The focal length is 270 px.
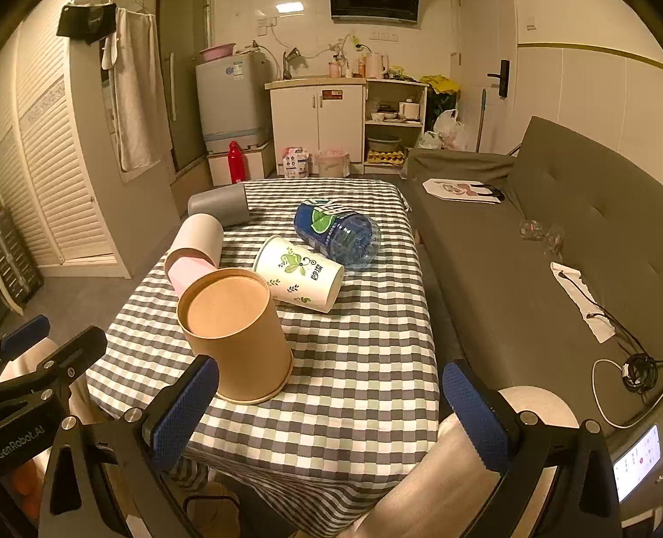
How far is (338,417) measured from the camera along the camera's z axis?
0.649 ft

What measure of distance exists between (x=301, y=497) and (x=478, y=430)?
265 mm

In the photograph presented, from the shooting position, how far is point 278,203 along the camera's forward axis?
0.525 m

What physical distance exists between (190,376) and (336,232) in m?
0.256

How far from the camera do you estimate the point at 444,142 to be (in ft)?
6.079

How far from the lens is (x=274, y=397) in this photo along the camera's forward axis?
0.213 m

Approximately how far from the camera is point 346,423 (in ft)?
0.634

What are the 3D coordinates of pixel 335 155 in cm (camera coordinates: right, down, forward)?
(2.9, -81.4, 182.0)

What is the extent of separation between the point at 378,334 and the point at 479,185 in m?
1.183

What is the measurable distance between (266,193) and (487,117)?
1687 millimetres

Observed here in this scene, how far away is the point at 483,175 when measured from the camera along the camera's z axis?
1.131 metres

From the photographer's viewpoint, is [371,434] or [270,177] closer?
[371,434]

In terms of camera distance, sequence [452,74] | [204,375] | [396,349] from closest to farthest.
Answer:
[204,375] → [396,349] → [452,74]

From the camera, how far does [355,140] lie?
195.5 cm

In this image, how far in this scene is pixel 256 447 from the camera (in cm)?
17.4

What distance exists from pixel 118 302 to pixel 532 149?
207.4cm

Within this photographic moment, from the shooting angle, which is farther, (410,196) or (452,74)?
(452,74)

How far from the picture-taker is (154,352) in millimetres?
244

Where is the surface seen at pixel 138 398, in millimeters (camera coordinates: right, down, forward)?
(-195, 127, 196)

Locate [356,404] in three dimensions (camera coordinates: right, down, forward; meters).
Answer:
(0.021, 0.114, 0.207)

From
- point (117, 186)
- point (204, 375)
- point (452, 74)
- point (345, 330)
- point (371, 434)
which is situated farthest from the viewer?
point (452, 74)

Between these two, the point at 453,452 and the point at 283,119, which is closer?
the point at 453,452

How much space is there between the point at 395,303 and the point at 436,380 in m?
0.101
